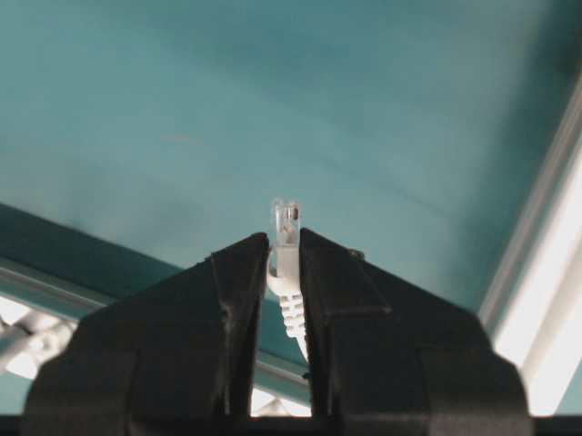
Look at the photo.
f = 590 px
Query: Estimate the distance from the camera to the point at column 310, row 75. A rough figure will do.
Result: 22 cm
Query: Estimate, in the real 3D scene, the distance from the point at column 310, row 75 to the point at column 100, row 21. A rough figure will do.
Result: 8 cm
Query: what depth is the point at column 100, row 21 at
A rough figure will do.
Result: 22 cm
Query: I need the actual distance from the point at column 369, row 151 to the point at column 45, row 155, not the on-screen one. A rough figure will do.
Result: 13 cm
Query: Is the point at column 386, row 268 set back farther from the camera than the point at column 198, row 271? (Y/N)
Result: Y
